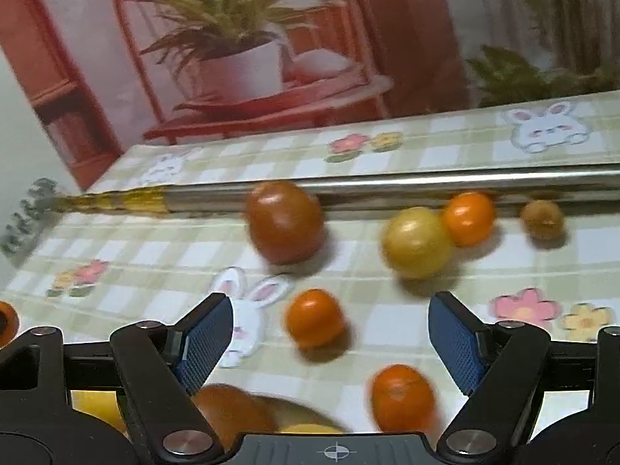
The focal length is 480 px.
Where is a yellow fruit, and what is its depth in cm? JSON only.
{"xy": [415, 239], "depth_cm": 29.1}
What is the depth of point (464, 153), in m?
0.411
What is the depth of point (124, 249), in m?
0.463
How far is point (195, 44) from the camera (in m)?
0.709
